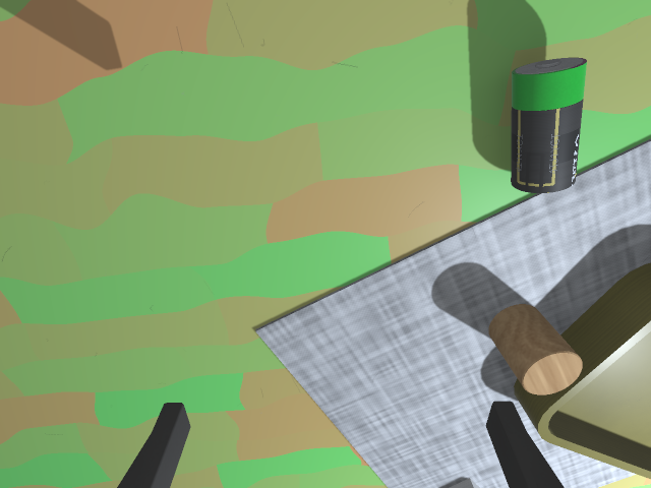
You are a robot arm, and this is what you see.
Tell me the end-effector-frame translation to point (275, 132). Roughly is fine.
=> 3 centimetres to the left, 6 centimetres up, 9 centimetres forward
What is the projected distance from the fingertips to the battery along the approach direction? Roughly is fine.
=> 8 centimetres
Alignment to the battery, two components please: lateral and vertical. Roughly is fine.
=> 8 centimetres to the right, 7 centimetres up
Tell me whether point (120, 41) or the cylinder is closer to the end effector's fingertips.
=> the cylinder
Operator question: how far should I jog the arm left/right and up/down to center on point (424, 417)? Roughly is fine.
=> 6 centimetres to the right, 13 centimetres down
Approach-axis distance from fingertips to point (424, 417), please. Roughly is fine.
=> 10 centimetres
